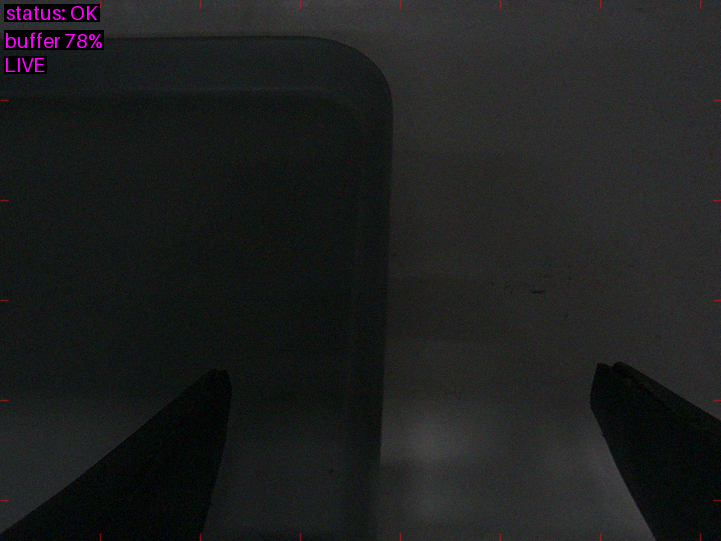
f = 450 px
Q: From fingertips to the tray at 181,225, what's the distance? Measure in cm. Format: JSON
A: {"value_cm": 9.3}
